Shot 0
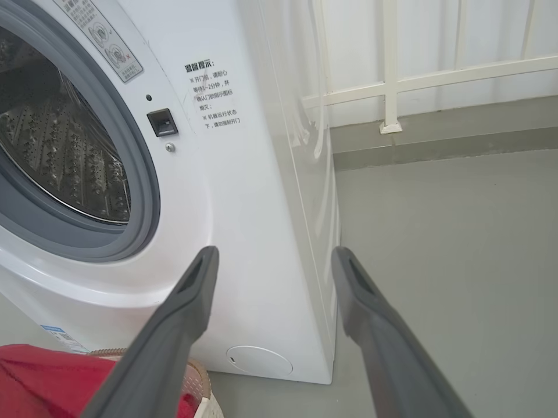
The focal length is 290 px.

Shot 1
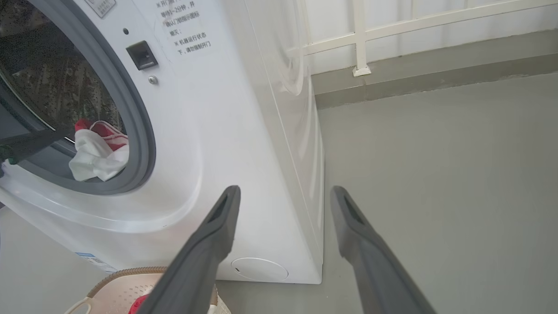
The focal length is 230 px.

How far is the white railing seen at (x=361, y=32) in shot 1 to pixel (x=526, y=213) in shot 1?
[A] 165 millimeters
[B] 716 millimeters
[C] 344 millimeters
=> B
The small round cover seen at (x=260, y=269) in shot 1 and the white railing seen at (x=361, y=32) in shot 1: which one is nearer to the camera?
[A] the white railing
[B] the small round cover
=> B
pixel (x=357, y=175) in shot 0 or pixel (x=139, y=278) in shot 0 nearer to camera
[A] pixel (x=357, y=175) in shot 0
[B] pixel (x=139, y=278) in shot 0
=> B
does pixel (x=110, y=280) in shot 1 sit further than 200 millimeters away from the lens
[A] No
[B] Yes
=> B
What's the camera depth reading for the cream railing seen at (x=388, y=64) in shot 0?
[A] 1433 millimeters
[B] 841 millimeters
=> B
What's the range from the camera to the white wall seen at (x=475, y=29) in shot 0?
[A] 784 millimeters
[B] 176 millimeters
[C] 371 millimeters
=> A
